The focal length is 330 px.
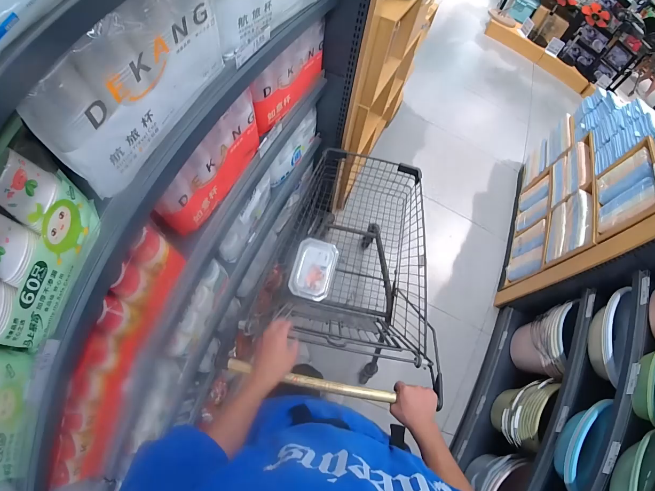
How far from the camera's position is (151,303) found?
0.596 m

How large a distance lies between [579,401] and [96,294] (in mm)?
1465

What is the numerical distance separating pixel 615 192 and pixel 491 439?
1.380 meters

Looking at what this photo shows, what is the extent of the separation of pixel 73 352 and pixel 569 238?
173.0 cm

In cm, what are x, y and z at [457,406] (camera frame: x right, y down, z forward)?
(71.6, 87.9, 155.7)

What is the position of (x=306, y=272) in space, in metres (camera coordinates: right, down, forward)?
(-0.078, 0.103, 1.232)

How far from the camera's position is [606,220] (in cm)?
96.7

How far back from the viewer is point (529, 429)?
3.357 ft

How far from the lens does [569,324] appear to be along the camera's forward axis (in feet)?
3.630

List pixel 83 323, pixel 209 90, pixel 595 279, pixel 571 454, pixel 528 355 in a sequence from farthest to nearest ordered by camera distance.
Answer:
pixel 528 355
pixel 595 279
pixel 571 454
pixel 209 90
pixel 83 323

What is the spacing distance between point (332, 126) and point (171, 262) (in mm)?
767

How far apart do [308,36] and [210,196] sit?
463mm

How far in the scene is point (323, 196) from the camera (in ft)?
4.701

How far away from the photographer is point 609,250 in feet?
3.017

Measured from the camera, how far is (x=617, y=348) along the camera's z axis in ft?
2.531

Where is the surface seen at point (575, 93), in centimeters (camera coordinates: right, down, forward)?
(262.6, -174.1, 252.0)

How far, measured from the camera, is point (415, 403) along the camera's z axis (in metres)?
0.610

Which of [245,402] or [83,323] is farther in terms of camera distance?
[245,402]

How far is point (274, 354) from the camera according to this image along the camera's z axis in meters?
0.625

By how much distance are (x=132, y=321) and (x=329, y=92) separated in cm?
85.1

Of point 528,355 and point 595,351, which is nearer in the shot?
point 595,351

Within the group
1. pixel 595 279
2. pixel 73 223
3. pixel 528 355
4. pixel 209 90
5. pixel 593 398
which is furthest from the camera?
pixel 528 355

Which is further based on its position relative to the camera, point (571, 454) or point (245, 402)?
point (571, 454)
